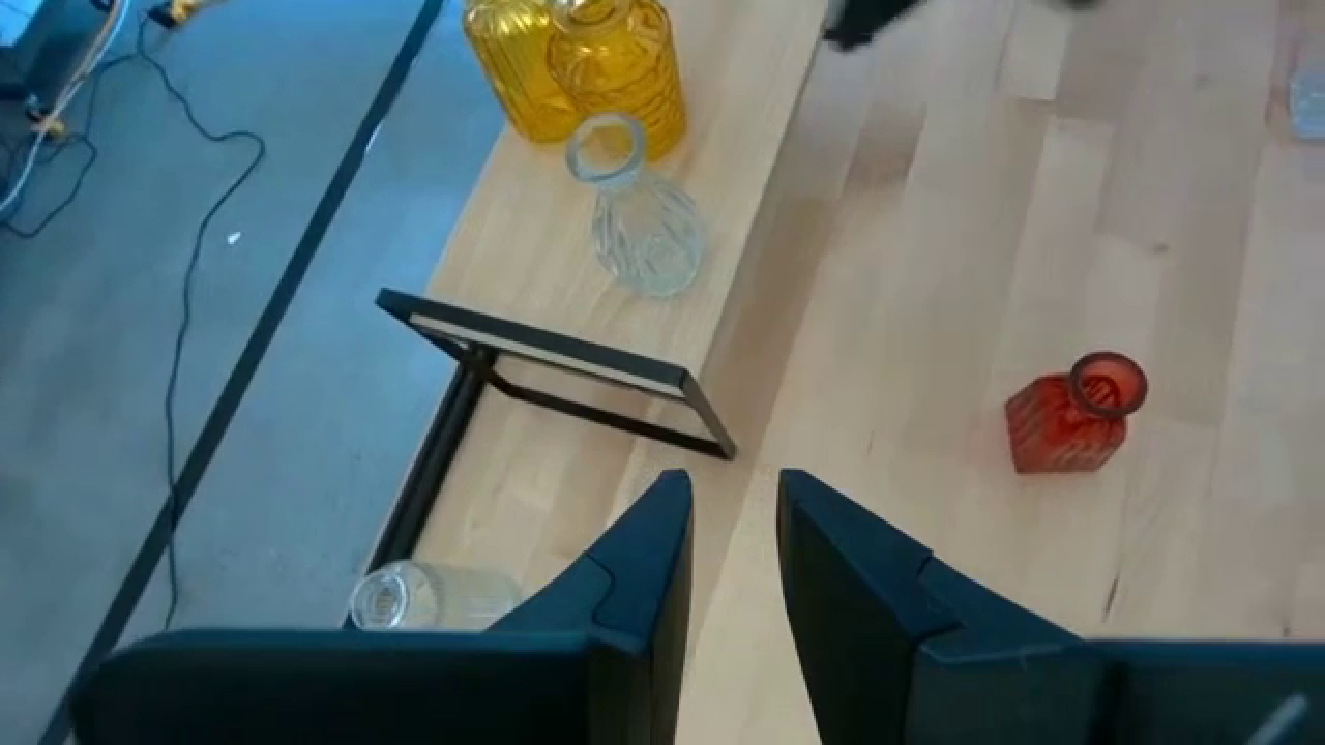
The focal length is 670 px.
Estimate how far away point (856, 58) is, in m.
0.594
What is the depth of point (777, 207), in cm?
56.2
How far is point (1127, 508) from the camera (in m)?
0.428
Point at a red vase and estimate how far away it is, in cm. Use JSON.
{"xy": [1069, 410], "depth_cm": 38.4}
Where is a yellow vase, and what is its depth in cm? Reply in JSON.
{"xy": [609, 50], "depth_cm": 36.2}
